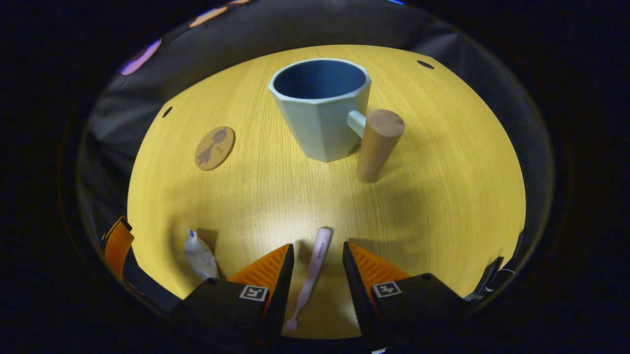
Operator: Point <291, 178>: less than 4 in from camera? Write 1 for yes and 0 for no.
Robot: 0
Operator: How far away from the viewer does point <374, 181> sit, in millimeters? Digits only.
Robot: 163
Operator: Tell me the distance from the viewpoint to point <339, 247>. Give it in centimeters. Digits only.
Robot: 14.8
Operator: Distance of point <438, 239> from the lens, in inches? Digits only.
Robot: 5.1
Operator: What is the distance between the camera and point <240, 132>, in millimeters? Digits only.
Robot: 207
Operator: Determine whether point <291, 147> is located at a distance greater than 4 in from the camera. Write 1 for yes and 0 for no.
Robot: 1
